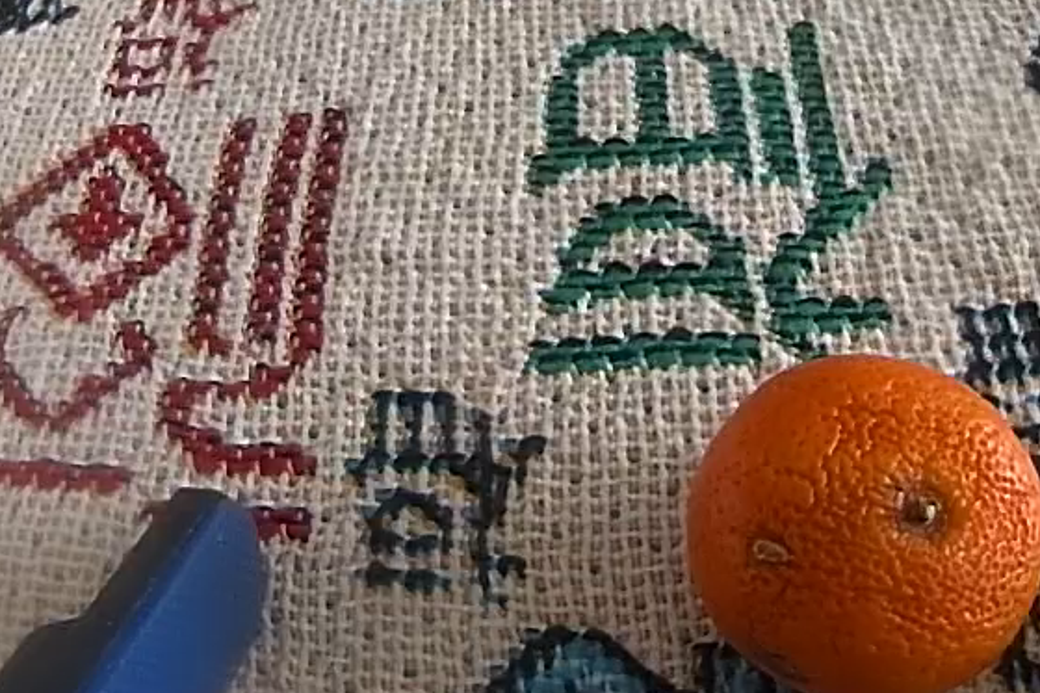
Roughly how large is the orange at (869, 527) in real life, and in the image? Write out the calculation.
Real size ~ 3.1 cm
Edge pixels: (785, 685), (951, 377)
Size in the image = sqrt((951 - 785)**2 + (685 - 377)**2) = 350 px
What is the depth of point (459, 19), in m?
0.160
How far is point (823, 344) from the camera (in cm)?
12.9
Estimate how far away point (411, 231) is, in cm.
13.8
